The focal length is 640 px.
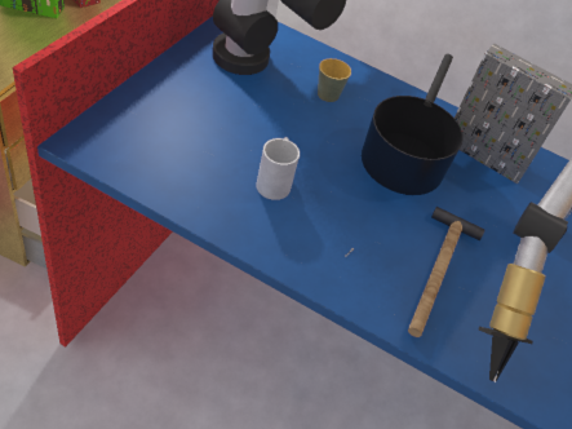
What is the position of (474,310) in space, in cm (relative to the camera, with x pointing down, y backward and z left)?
(18.1, -121.0, -35.8)

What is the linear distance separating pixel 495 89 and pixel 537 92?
9.2 cm

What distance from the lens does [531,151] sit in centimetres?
138.2

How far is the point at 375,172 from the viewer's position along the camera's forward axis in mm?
1372

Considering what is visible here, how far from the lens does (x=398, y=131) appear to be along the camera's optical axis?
1487 millimetres

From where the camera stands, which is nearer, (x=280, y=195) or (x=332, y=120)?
(x=280, y=195)

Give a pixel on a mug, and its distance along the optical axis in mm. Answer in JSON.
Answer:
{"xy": [274, 173], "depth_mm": 1245}

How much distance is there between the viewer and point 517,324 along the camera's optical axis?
38.86 inches

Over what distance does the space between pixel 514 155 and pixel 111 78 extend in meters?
0.911

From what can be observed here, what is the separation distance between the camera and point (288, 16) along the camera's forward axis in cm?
210.5

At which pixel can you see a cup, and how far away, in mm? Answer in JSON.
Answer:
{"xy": [328, 84], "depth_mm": 1480}

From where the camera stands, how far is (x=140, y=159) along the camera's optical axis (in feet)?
4.304

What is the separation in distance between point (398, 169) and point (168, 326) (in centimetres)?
98.9

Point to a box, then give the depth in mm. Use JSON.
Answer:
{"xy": [510, 111], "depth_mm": 1354}

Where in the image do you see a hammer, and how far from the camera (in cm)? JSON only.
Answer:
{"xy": [442, 265], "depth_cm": 123.3}

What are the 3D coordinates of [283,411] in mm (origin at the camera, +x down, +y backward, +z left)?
(560, -1881, 5)

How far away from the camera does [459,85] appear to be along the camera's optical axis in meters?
1.956

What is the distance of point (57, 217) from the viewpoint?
149.7cm

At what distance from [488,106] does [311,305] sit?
602 millimetres
